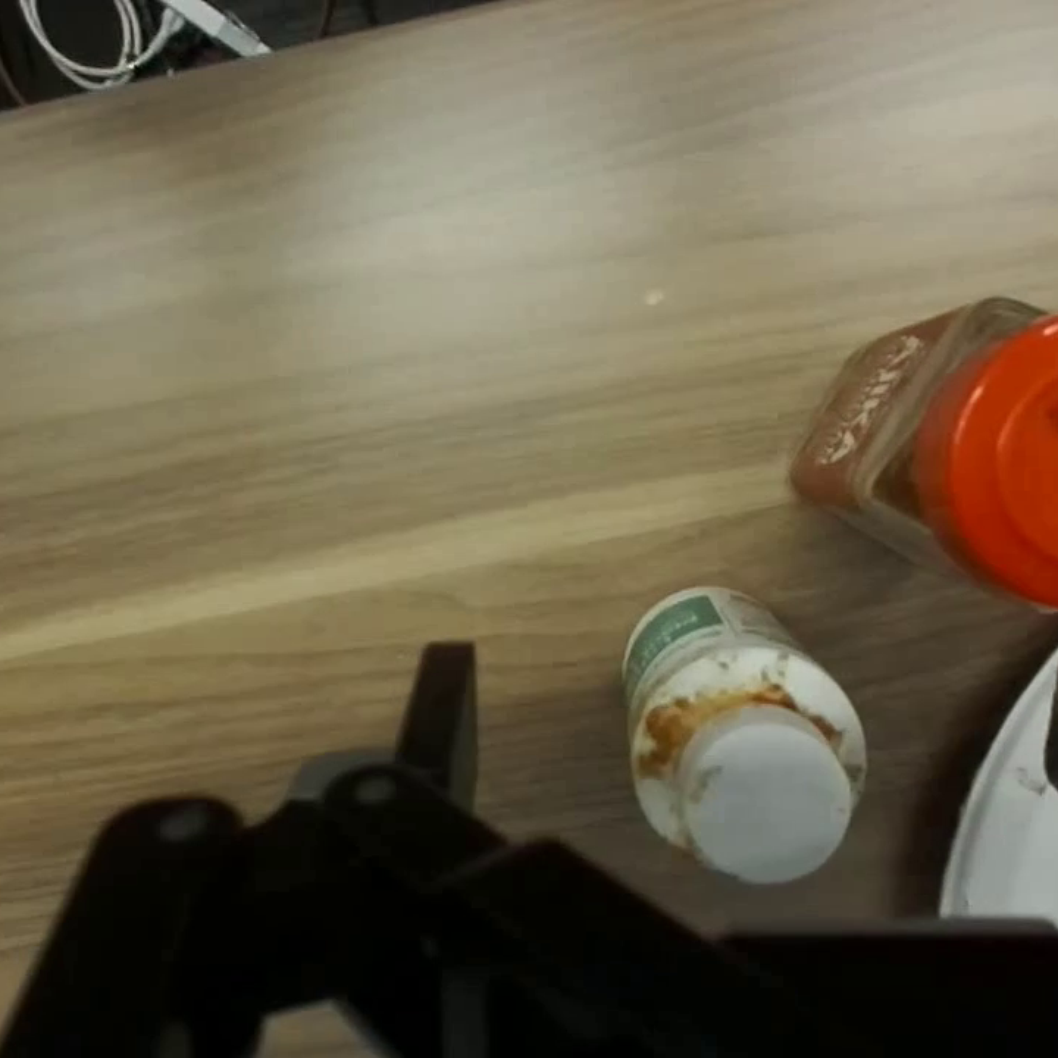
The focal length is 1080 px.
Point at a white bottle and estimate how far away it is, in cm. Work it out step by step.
Position in the image: (745, 722)
Opposite edges: (649, 823), (812, 660)
Apparent size = √((812 − 649)² + (823 − 660)²) = 231 px
Physical size ≈ 4.0 cm
Distance = focal length × physical size ÷ apparent size = 1080 × 4.0 ÷ 231 = 18.7 cm
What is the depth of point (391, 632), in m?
0.266
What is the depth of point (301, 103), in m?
0.256
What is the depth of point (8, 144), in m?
0.259
